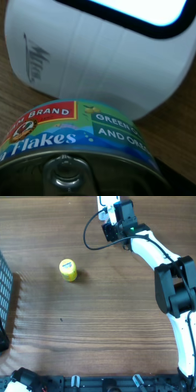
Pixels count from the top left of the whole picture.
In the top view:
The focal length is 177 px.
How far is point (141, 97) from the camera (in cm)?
9.2
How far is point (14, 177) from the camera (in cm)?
6.2
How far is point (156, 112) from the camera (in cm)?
13.9
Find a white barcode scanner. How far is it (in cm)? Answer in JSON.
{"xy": [103, 49], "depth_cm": 7.8}
